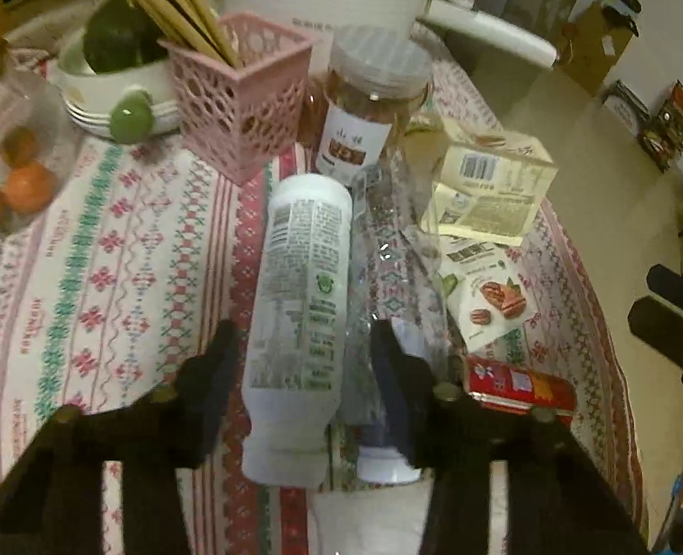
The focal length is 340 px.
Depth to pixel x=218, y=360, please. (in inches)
3.7
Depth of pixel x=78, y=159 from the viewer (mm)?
205
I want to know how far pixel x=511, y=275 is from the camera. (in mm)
220
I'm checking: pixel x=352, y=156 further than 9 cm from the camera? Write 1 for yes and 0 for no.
1
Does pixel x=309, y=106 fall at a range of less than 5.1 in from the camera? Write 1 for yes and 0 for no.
0
